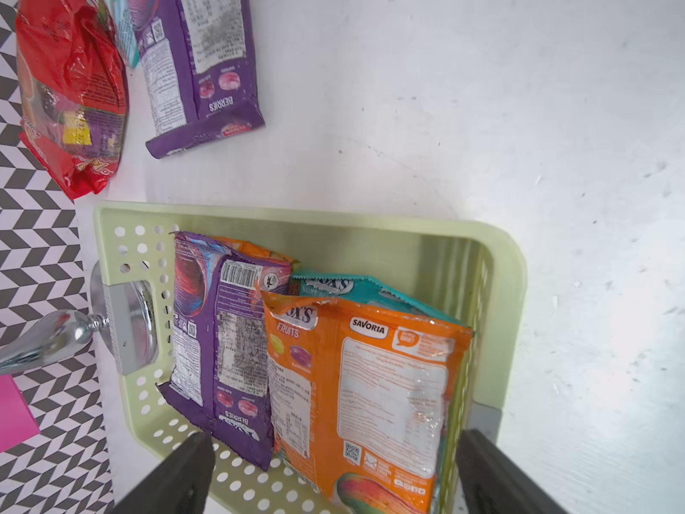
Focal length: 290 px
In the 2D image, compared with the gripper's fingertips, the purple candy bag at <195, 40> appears higher.
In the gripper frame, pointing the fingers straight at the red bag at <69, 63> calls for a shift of 23.0 centimetres left and 13.1 centimetres up.
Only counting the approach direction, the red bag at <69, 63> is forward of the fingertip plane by 25.5 centimetres.
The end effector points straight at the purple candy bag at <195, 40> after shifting 10.1 centimetres left and 14.2 centimetres up.
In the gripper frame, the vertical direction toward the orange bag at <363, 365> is down.
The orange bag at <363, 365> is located 6.3 centimetres from the end effector's fingertips.
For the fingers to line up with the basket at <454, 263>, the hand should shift 8.3 centimetres right.
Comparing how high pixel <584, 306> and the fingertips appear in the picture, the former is higher.
